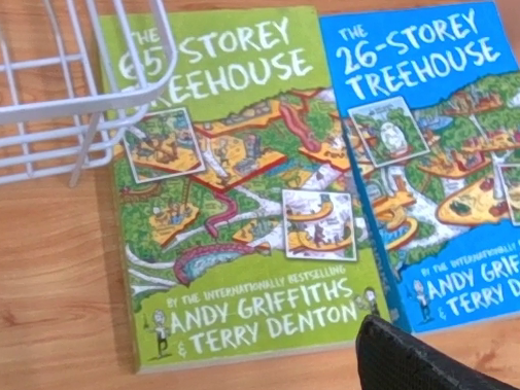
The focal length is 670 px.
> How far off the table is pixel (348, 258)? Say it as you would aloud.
One inch.
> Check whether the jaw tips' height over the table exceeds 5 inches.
Yes.
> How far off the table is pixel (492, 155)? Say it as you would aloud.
One inch.
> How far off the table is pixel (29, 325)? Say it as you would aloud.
Zero inches.
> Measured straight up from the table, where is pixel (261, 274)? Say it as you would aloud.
One inch.
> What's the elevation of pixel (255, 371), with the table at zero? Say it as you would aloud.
Zero inches.
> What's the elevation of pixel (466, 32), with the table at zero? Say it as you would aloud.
One inch.
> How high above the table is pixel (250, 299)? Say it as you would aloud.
One inch.
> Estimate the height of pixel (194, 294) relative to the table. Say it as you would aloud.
One inch.
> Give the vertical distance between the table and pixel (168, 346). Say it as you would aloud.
One inch.
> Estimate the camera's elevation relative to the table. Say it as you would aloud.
Thirteen inches.
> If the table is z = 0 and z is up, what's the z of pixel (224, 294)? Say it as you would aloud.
One inch.
